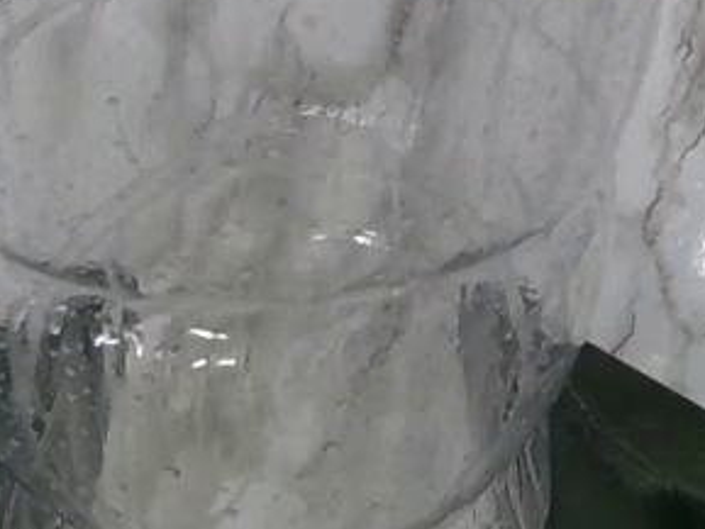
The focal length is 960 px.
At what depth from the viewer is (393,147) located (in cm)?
32.8

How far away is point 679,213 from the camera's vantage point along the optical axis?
0.282 meters

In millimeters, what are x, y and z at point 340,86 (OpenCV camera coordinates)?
(-4, -65, 343)

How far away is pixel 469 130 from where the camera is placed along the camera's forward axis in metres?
0.322

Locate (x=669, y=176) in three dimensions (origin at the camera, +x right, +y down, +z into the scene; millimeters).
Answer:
(95, -27, 286)

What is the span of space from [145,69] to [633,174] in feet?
0.640

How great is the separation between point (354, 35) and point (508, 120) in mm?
70

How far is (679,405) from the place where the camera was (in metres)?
0.094

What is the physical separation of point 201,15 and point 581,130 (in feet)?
0.532

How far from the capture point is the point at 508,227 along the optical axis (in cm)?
30.6

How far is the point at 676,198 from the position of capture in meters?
0.283

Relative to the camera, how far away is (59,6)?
403mm

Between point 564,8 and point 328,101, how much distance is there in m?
0.089

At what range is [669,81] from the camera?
0.971 ft

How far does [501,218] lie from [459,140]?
0.033 m

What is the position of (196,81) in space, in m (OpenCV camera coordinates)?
(-0.061, -0.071, 0.365)

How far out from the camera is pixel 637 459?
3.07 inches
